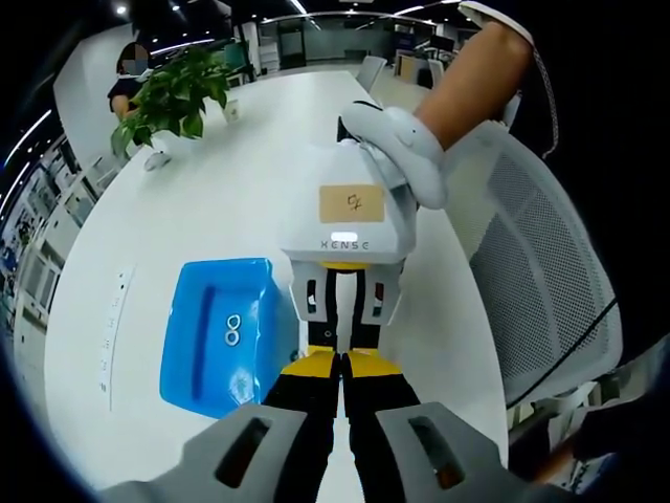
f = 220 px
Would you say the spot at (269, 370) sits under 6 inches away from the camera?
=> Nope.
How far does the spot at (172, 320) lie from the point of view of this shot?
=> 7.2 inches.
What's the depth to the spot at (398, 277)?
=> 6.1 inches.
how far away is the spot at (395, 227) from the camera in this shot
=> 3.4 inches.
